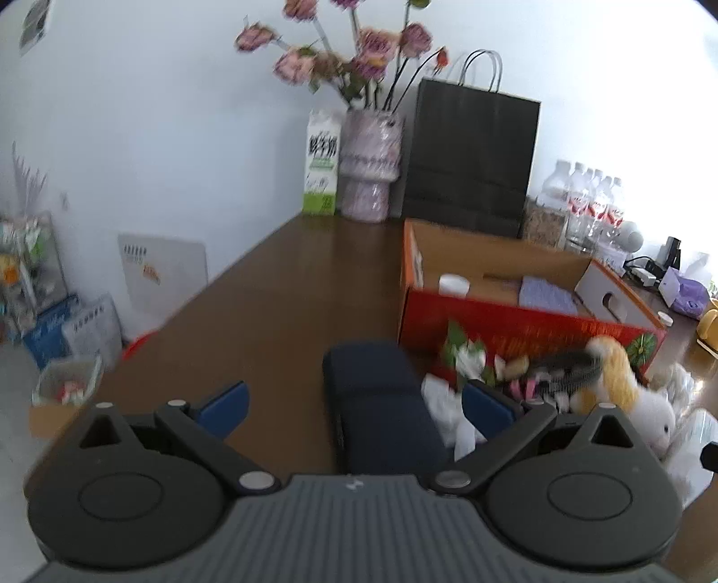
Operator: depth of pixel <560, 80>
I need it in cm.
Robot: About 55.7 cm.
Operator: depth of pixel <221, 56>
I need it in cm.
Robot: About 67.7 cm.
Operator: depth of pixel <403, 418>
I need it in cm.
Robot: About 21.4 cm.
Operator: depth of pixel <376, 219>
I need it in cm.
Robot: About 72.1 cm.
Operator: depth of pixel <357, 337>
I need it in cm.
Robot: About 34.6 cm.
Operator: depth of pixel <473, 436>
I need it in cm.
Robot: About 21.1 cm.
